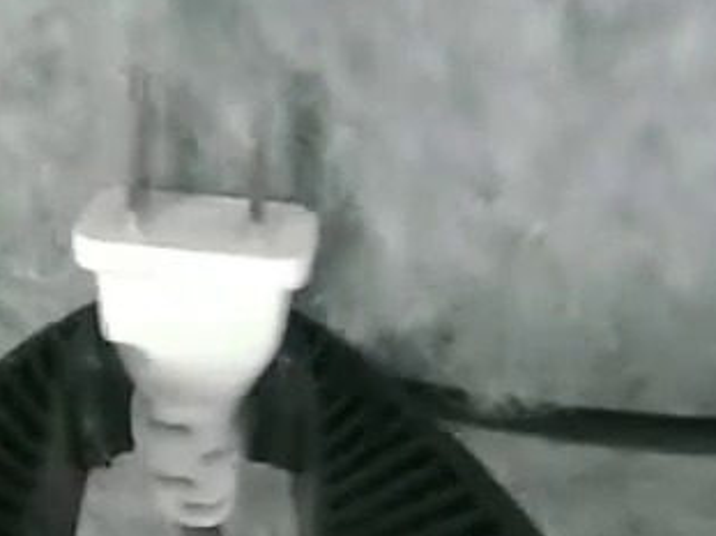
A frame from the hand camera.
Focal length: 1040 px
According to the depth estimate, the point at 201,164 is 0.113 m from the camera.
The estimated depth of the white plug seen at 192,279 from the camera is 0.105 m.
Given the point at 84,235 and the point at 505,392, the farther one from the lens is the point at 505,392.
